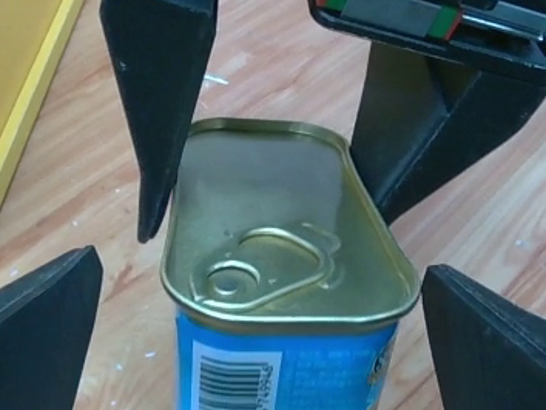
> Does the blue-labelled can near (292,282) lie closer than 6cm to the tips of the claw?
Yes
